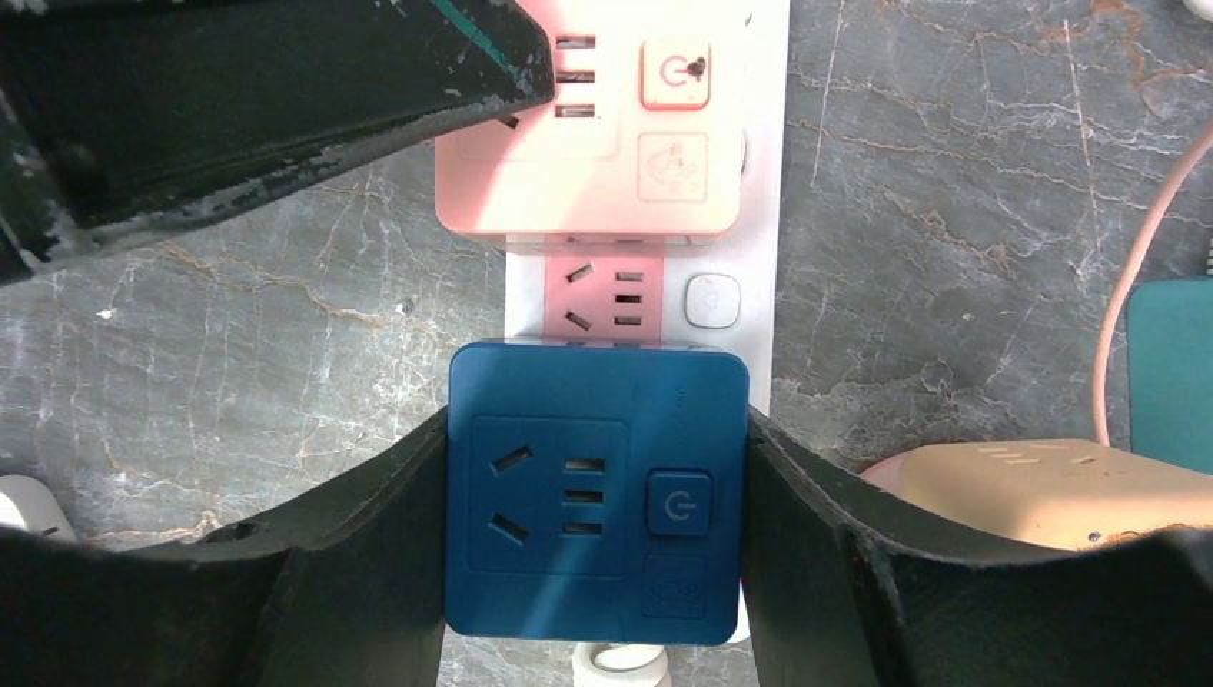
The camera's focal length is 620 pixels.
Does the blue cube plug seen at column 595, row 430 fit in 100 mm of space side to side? Yep
